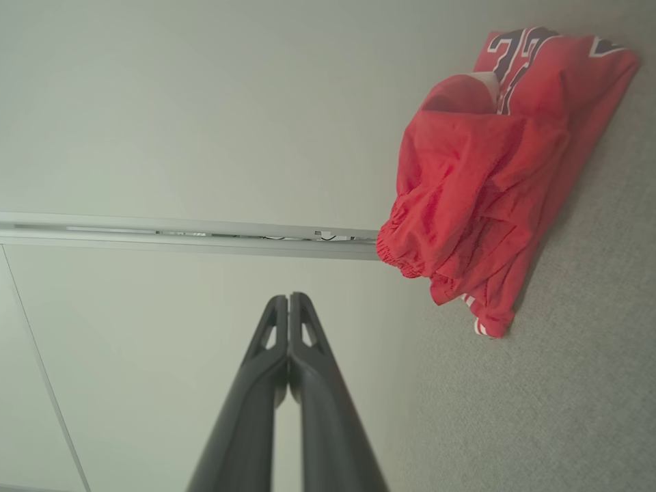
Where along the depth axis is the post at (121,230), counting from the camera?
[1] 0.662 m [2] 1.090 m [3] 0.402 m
[1] 0.662 m
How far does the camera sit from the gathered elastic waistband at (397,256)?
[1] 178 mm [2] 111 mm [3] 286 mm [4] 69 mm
[3] 286 mm
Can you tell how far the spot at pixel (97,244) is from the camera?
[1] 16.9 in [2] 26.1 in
[2] 26.1 in
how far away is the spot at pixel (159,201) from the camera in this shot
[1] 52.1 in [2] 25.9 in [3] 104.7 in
[2] 25.9 in
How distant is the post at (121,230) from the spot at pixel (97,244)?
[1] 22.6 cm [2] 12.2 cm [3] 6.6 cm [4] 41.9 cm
[3] 6.6 cm
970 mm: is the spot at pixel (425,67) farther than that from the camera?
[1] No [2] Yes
[1] No
